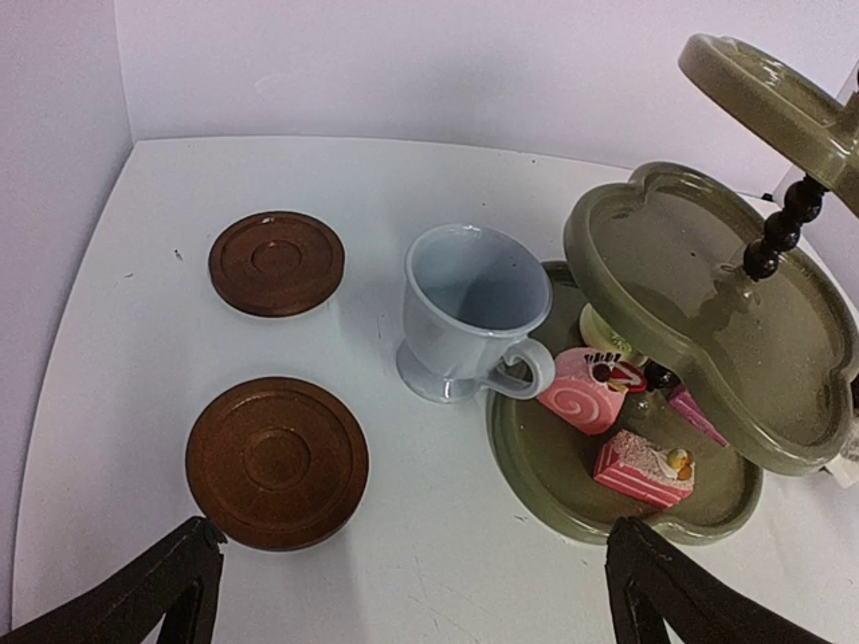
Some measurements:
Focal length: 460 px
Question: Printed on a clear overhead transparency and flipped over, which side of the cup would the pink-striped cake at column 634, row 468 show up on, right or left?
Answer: left

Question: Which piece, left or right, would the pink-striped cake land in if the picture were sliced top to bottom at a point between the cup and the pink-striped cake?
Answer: right

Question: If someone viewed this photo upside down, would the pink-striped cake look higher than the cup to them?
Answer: yes

